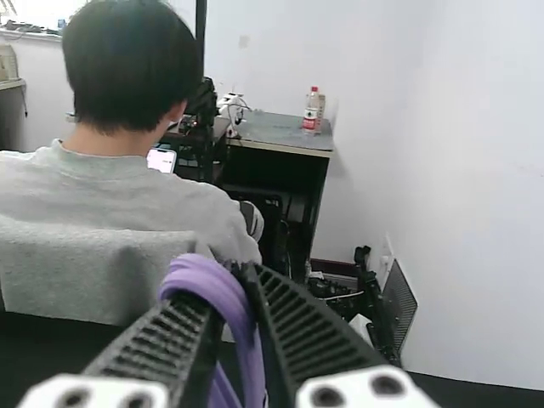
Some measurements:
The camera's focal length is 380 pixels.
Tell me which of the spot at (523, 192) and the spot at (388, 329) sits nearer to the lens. Looks like the spot at (523, 192).
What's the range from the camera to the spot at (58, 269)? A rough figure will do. The depth is 52 centimeters.
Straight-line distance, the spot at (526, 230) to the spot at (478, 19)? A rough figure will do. It comes to 65 centimeters.
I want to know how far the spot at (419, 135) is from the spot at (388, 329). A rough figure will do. Somewhere around 71 centimeters.
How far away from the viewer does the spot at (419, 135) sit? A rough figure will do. Roughly 141 centimeters from the viewpoint.
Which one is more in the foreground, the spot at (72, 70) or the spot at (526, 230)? The spot at (72, 70) is the nearer one.
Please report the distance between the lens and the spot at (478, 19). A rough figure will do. Estimated at 106 centimeters.
